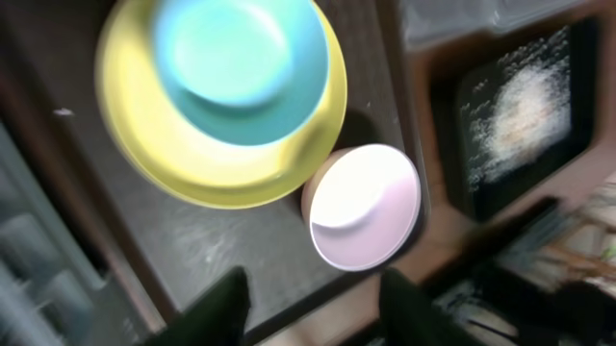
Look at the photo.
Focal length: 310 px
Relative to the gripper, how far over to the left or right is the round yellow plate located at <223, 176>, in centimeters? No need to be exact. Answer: Left 7 centimeters
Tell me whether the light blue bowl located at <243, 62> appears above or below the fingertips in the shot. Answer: Above
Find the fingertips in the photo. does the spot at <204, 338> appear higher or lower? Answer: Lower
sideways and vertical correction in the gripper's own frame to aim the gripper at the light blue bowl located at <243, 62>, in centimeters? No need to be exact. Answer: Left 5 centimeters; up 4 centimeters
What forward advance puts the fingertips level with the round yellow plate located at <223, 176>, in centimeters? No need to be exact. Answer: 17 centimeters
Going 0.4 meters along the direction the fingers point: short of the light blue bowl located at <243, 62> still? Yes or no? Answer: No
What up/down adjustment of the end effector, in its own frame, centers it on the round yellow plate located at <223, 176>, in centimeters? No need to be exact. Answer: Down 5 centimeters
